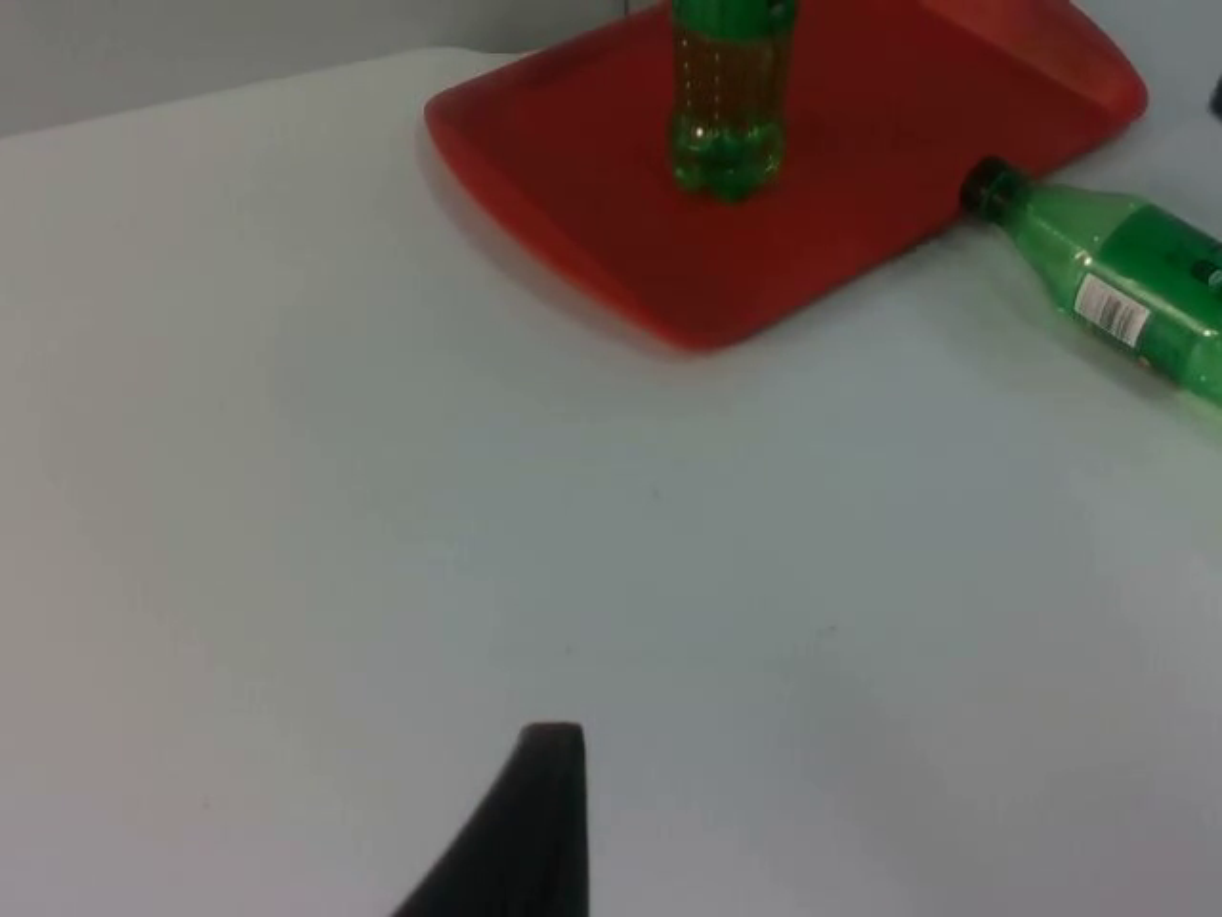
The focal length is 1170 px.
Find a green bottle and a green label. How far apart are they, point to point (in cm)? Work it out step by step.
Green bottle: pixel (1121, 266), depth ≈ 52.8 cm
Green label: pixel (1159, 266), depth ≈ 52.0 cm
Gap in the image plane ≈ 1.3 cm
Depth gap = 52.8 - 52.0 = 0.8 cm
Distance = √(gap in the image plane² + depth gap²) = √(1.3² + 0.8²) = 1.5 cm
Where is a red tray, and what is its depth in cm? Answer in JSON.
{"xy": [905, 86], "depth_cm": 70.4}
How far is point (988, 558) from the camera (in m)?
0.486
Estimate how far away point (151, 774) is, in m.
0.425
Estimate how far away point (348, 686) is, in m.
0.448
